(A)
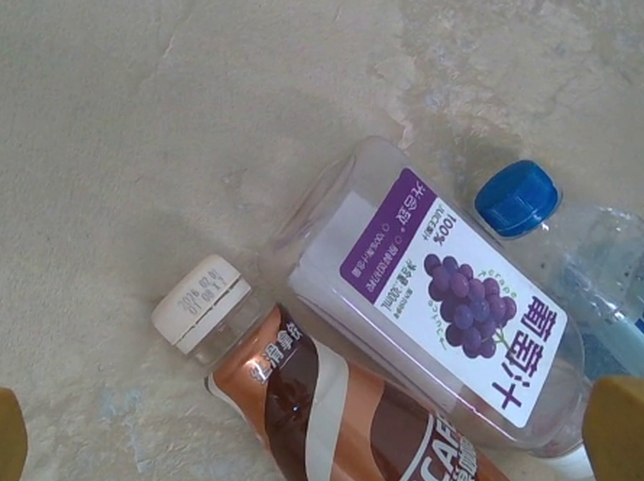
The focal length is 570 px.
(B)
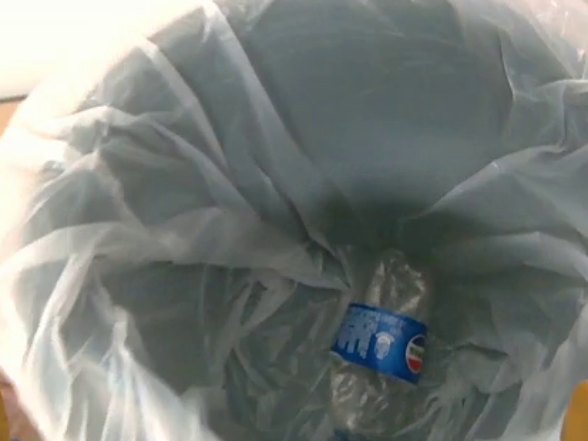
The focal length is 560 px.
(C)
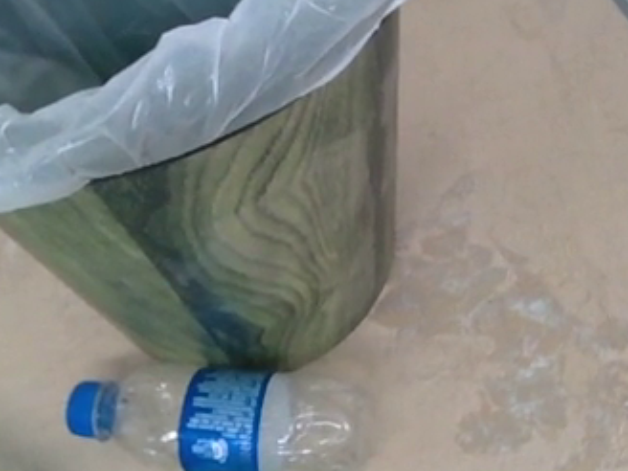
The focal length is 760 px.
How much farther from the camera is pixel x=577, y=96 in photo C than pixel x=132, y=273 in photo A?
30.3 centimeters
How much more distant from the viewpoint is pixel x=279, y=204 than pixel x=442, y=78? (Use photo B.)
11.3 centimeters
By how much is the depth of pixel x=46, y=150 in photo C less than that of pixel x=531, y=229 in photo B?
8.8 centimeters
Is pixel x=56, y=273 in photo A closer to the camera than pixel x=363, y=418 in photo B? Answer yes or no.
yes
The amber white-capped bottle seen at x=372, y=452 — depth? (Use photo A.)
17.4 centimeters
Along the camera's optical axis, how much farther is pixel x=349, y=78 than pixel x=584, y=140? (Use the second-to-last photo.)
7.1 centimeters
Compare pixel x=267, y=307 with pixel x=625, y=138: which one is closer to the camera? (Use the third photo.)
pixel x=267, y=307
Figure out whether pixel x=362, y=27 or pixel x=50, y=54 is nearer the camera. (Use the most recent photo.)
pixel x=362, y=27
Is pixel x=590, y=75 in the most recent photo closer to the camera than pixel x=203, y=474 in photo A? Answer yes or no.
no
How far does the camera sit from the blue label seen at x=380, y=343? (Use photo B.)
38.7 centimeters
